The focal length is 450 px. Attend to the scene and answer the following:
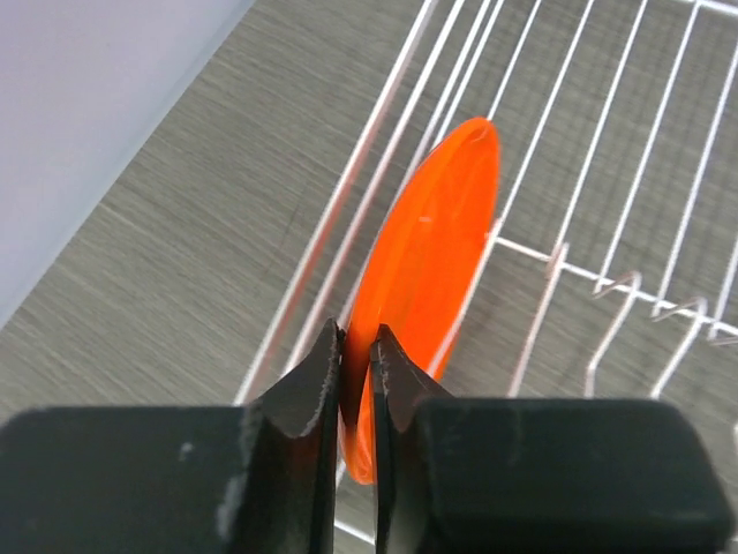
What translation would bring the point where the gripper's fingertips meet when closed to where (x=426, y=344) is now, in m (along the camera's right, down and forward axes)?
(0.031, 0.013, 0.071)

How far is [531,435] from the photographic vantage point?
0.033m

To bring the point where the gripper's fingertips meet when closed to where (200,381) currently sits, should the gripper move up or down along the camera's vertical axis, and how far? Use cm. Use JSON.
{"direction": "down", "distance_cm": 4.1}

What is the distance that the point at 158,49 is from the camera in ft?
0.948

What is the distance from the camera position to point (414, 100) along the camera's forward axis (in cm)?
28.6

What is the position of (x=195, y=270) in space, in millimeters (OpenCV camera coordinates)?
(-107, -5, 277)

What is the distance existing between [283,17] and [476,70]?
137 mm

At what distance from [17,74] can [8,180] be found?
5.9 centimetres

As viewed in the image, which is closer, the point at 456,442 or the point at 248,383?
the point at 456,442

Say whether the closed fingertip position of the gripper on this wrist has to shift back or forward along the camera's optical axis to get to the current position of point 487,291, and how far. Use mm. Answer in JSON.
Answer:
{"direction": "forward", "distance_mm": 115}

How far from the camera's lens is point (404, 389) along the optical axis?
0.089 m

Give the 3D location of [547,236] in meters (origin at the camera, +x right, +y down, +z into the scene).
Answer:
(0.105, -0.026, 0.268)

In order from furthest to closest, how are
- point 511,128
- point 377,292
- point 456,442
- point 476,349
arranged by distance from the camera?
1. point 511,128
2. point 476,349
3. point 377,292
4. point 456,442

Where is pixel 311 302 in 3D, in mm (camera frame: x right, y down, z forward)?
(-35, 14, 270)

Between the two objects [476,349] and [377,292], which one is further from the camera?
[476,349]

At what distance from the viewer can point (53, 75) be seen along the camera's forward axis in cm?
24.3

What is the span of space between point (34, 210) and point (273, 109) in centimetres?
16.0

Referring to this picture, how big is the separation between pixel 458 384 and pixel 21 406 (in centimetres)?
25.9

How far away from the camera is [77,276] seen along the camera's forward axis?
0.922 feet

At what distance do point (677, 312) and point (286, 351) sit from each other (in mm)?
226

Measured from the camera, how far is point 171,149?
29.3cm

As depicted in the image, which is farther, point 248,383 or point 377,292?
point 248,383

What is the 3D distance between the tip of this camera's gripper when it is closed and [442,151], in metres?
0.065

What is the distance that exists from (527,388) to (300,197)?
0.574 feet

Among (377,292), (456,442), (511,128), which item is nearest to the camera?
(456,442)

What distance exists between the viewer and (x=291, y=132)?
29.1 cm

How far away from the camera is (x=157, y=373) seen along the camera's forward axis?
0.267m
